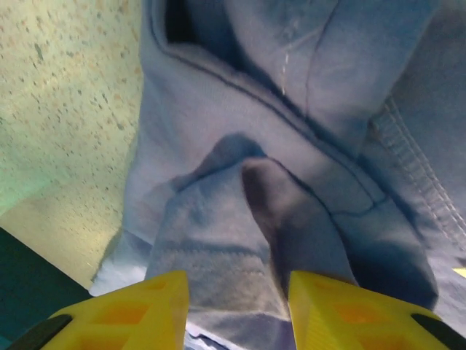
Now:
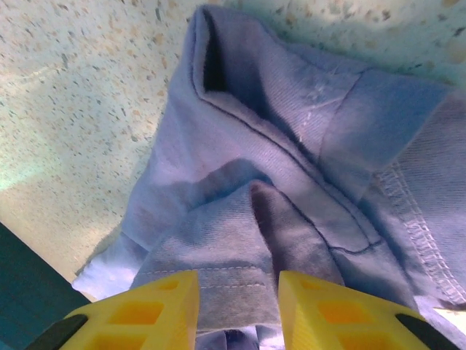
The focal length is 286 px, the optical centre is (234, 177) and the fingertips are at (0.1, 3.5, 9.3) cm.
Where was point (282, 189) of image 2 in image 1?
[273, 154]
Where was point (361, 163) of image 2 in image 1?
[353, 109]
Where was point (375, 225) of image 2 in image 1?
[378, 182]
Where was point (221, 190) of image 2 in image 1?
[214, 169]
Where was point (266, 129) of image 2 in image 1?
[243, 81]
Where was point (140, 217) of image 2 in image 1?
[137, 210]
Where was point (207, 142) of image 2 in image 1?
[189, 113]
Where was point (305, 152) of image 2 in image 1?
[290, 106]
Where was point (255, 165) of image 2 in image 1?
[243, 135]
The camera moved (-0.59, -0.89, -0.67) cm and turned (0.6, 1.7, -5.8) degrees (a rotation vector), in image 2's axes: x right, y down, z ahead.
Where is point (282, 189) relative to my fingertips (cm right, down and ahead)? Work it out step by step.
In image 1: (273, 154)
Lens distortion: small
Corrected for the turn = (273, 154) rotated by (-0.6, -1.7, 5.8) degrees = (266, 161)
Parallax in y = 161 − 189 = -28 px
Pixels from centre = 161 − 177 = -16 px
Depth = (focal length × move down − pixels from centre × move ahead) / parallax = (286 × (-0.89) − (-16) × (-0.67)) / (-28) = (-254.54 − 10.72) / (-28) = -265.26 / (-28) = 9.5 cm
Right of the camera = (x − centre x) × depth / focal length = (282 − 234) × 9.5 / 286 = 1.6 cm
Down from the camera = (y − centre y) × depth / focal length = (189 − 177) × 9.5 / 286 = 0.4 cm
Offset = (right, down, depth) − fingertips = (1.6, 0.4, 9.5) − (0.1, 3.5, 9.3) = (1.5, -3.1, 0.2) cm
Between the fingers? no
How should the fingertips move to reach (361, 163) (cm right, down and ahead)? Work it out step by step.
In image 1: (353, 109)
Lens distortion: small
Corrected for the turn = (353, 109) rotated by (-0.6, -1.7, 5.8) degrees = (349, 125)
Parallax in y = 125 − 163 = -38 px
Pixels from centre = 125 − 177 = -52 px
Depth = (focal length × move down − pixels from centre × move ahead) / parallax = (286 × (-0.89) − (-52) × (-0.67)) / (-38) = (-254.54 − 34.84) / (-38) = -289.38 / (-38) = 7.6 cm
Right of the camera = (x − centre x) × depth / focal length = (361 − 234) × 7.6 / 286 = 3.4 cm
Down from the camera = (y − centre y) × depth / focal length = (163 − 177) × 7.6 / 286 = -0.4 cm
Offset = (right, down, depth) − fingertips = (3.4, -0.4, 7.6) − (0.1, 3.5, 9.3) = (3.3, -3.9, -1.7) cm
Between the fingers? no
